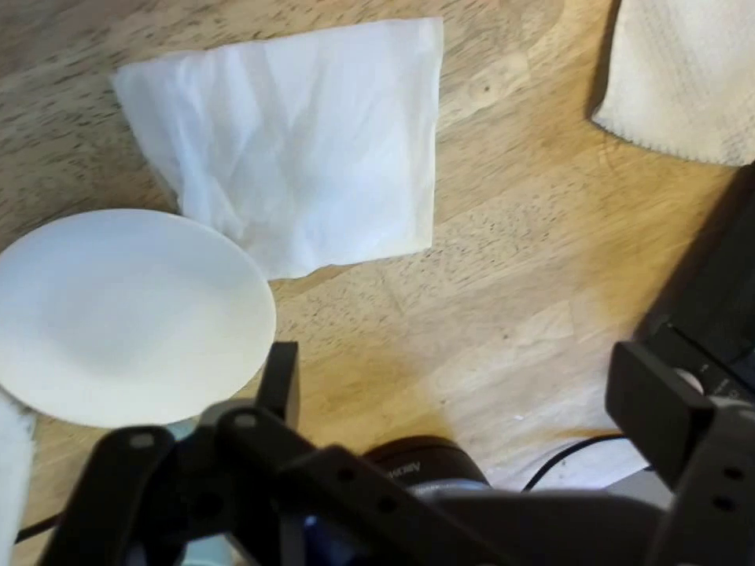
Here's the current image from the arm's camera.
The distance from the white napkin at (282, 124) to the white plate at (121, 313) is 15.3 centimetres.
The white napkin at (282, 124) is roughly 15.9 centimetres across.
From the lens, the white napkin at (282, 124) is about 30.5 centimetres away.
